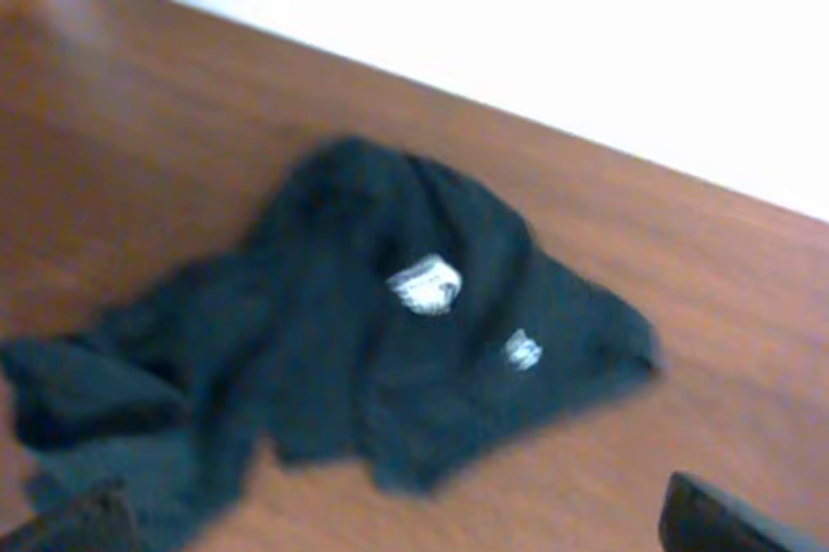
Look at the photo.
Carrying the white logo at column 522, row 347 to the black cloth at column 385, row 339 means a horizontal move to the left in the frame.
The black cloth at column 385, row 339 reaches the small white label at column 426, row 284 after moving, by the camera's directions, 2.4 centimetres right, 3.2 centimetres up and 0.5 centimetres forward.
